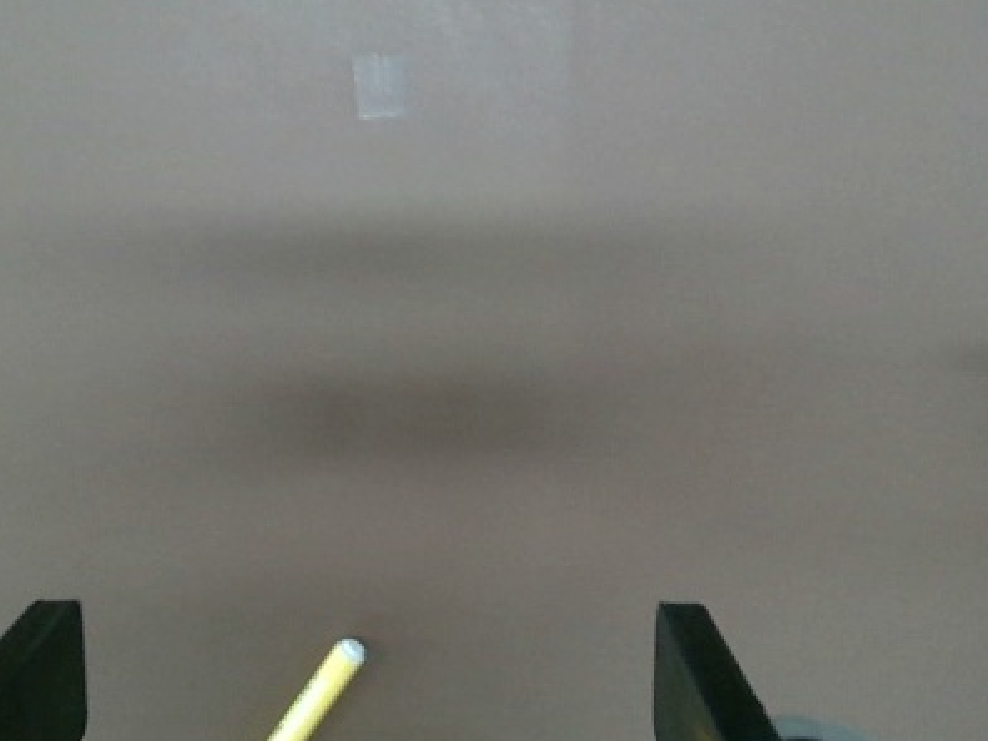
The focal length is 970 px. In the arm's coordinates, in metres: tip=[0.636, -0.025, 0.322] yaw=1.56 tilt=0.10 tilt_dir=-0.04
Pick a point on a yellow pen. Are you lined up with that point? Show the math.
Yellow pen: pixel (343, 659)
Spot straight below the gripper: (412, 257)
Error right in the picture ≈ -0.042 m
Error up in the picture ≈ -0.215 m
Picture right, in the arm's axes = (cos(yaw), sin(yaw)) = (cos(1.56), sin(1.56)) = (0.011, 1.000)
Picture up, in the arm's axes = (-sin(yaw), cos(yaw)) = (-1.000, 0.011)
Move = error right × picture right + error up × picture up = -0.042 × (0.011, 1.000) + (-0.215) × (-1.000, 0.011) = (0.215, -0.044) m
Goal = tip + move = (0.636, -0.025) + (0.215, -0.044) = (0.851, -0.069) m
Length of the move = √(0.215² + (-0.044)²) = 0.219 m
Lined up (within 0.02 m)? 0.219 ≥ 0.02, so no
